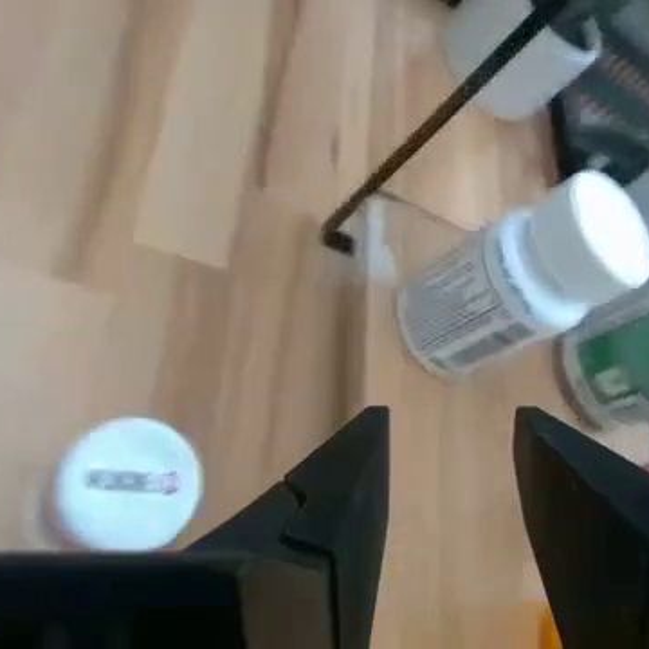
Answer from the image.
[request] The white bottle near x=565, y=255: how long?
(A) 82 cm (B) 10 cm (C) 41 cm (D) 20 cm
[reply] B
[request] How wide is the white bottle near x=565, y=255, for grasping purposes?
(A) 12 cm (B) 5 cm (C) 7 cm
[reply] B
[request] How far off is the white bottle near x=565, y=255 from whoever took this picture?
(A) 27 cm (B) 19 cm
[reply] B
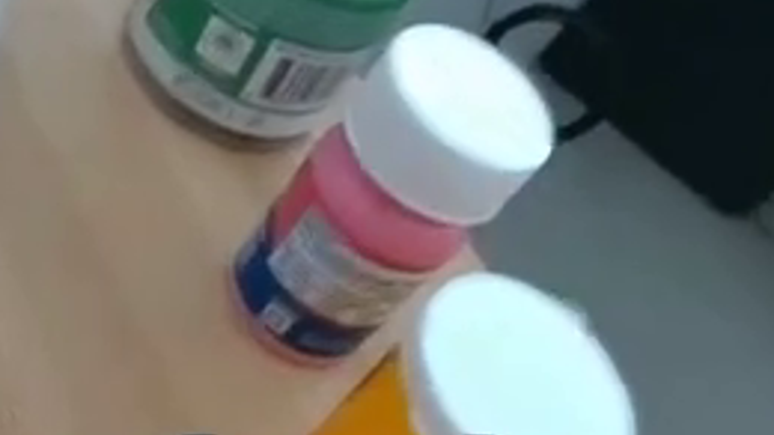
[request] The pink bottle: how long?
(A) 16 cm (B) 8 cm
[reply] B
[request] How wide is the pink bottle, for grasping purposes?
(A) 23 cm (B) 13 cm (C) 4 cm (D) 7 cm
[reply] C
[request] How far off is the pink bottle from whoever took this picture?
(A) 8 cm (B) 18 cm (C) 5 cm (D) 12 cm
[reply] B
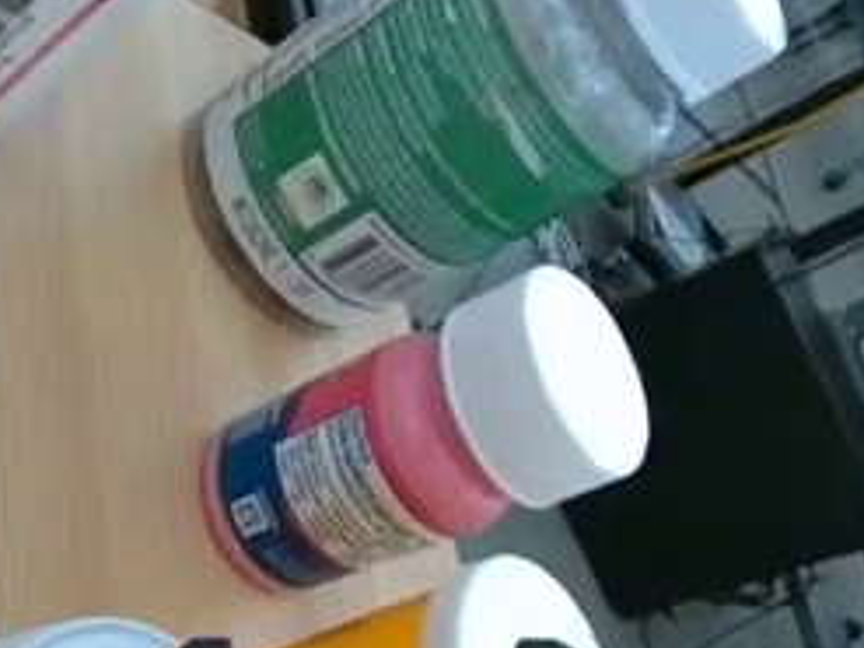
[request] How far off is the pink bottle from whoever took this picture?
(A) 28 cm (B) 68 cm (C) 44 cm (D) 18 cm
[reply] D
